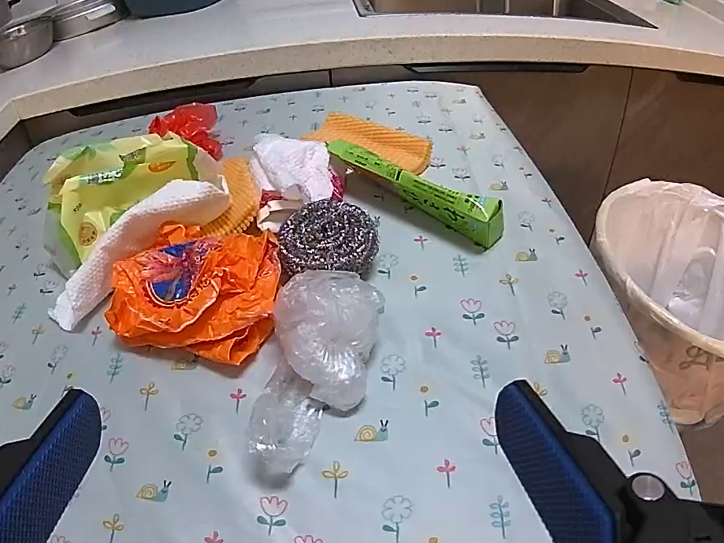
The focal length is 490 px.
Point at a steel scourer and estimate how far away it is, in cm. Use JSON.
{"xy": [328, 236], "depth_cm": 34.7}
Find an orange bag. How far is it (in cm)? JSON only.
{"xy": [194, 299], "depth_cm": 30.6}
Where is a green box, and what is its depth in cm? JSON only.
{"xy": [419, 196], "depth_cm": 38.2}
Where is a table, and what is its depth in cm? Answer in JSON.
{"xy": [450, 418], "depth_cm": 26.7}
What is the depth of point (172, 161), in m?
0.405
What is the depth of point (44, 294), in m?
0.403
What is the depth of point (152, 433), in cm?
28.5
